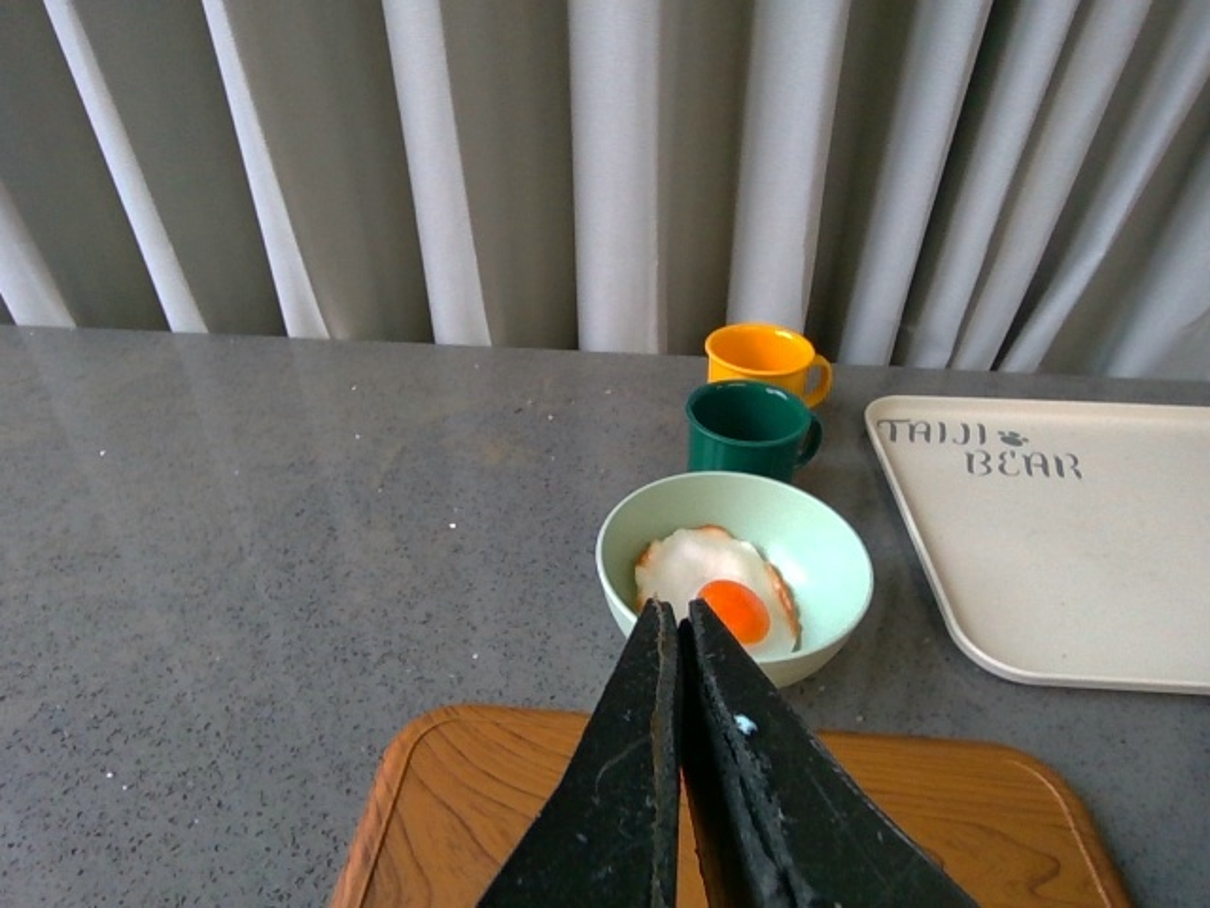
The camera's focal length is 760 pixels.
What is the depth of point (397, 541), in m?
0.455
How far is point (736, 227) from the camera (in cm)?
60.7
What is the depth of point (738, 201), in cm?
59.1
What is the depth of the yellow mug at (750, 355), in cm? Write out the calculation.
Real size ~ 9.6 cm
Opposite edges: (705, 344), (830, 374)
Apparent size = sqrt((830 - 705)**2 + (374 - 344)**2) = 129 px
Distance from the camera = focal length * real size / apparent size = 760 * 9.6 / 129 = 56.6 cm
